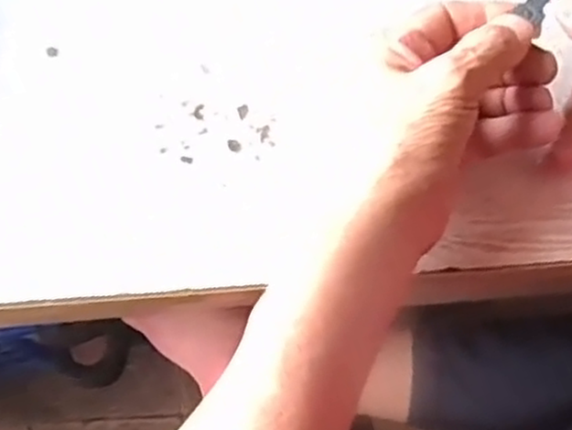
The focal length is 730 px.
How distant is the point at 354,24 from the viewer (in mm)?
413

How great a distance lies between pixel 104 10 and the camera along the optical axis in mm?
409

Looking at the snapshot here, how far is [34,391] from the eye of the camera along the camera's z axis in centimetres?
108.4

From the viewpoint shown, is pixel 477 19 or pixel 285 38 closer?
pixel 477 19

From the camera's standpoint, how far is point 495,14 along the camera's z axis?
0.348 metres

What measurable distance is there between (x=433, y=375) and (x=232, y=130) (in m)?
0.262

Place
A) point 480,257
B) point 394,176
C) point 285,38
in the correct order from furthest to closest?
point 285,38
point 480,257
point 394,176

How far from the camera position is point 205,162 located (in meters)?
0.384

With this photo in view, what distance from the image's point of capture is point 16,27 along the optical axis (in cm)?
40.4

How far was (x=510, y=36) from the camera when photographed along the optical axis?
12.60 inches

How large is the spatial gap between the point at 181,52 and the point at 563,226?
0.222 m

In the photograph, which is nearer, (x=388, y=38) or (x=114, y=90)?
(x=388, y=38)

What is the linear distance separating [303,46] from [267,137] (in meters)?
0.058

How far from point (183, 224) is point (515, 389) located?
0.302 m

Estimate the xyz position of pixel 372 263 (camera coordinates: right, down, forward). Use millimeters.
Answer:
(36, 21, 303)

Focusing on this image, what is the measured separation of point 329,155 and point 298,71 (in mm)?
52

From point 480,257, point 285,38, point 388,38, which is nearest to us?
point 388,38

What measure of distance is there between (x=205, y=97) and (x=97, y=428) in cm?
80.4

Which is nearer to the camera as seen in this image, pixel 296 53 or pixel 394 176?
pixel 394 176

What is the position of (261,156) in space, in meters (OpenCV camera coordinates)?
(-0.013, -0.030, 0.386)

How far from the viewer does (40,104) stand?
393 mm

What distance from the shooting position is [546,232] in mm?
376

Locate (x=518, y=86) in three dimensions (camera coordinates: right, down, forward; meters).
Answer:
(0.109, -0.059, 0.348)
